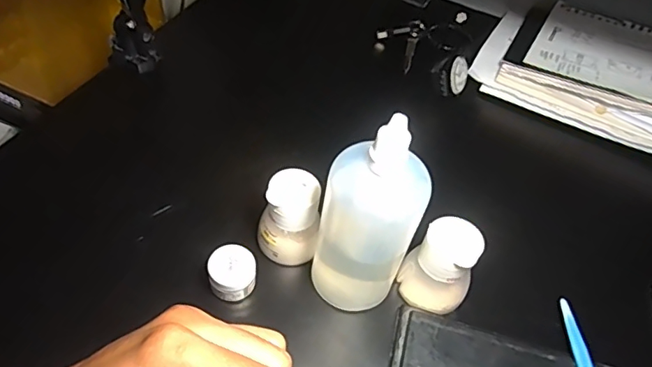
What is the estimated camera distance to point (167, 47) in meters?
0.546

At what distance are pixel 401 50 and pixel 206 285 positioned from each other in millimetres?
351

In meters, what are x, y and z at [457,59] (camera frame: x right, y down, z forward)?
(0.128, -0.121, 0.520)

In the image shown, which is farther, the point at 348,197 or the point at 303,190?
the point at 303,190

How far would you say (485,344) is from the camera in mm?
347

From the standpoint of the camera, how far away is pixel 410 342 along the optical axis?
342mm

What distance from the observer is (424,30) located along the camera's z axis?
589 millimetres

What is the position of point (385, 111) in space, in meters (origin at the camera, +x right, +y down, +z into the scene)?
(0.063, -0.076, 0.562)

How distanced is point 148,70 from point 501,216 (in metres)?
0.410

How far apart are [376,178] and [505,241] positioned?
0.329 meters

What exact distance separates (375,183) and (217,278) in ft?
0.425

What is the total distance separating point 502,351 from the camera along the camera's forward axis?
1.130ft

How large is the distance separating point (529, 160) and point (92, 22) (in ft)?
1.906

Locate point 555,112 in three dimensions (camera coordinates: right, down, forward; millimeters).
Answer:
(224, -68, 523)

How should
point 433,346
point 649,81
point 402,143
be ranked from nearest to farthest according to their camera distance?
point 402,143
point 433,346
point 649,81

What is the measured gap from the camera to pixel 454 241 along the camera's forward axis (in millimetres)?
340

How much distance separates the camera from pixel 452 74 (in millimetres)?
519

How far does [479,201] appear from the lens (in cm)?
58.0

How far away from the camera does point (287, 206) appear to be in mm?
348

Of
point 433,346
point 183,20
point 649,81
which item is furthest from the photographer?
point 183,20

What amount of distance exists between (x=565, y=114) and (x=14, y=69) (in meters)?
0.685

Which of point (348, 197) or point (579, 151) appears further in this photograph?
point (579, 151)

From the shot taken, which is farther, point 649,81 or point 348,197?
point 649,81
